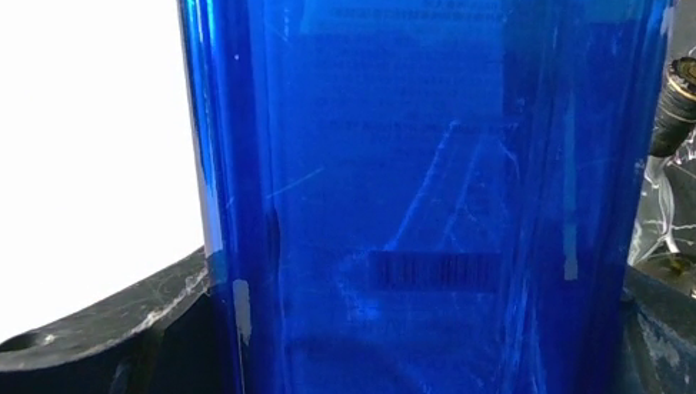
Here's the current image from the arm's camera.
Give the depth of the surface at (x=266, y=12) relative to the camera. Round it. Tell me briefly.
The distance from the camera to the surface at (x=266, y=12) is 0.07m.

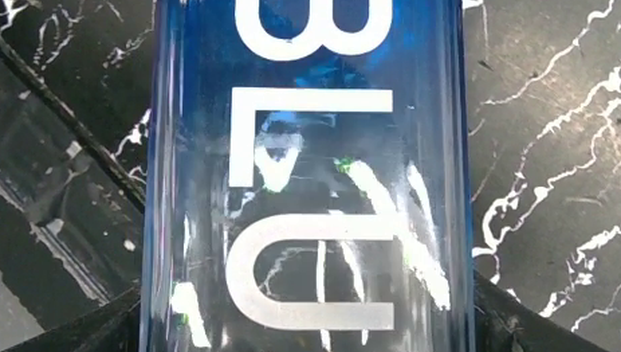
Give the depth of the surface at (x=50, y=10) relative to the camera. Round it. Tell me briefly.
The distance from the camera to the surface at (x=50, y=10) is 0.40m.

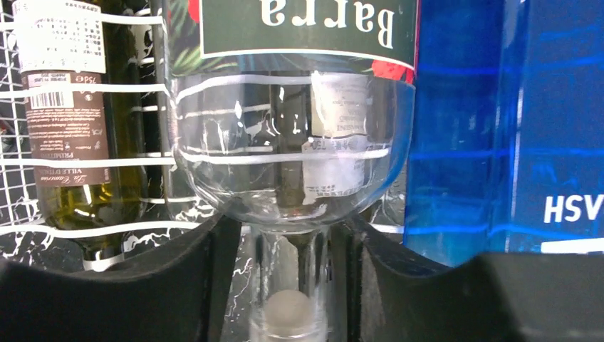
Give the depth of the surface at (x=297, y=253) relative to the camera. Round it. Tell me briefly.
The distance from the camera to the surface at (x=297, y=253) is 0.13m.

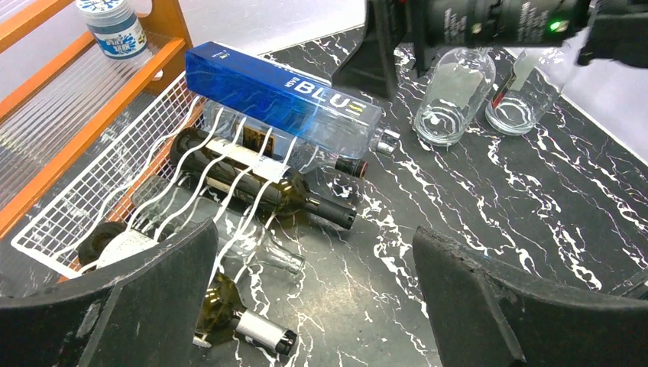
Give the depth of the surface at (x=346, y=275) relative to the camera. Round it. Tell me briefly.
The distance from the camera to the surface at (x=346, y=275) is 0.48m.

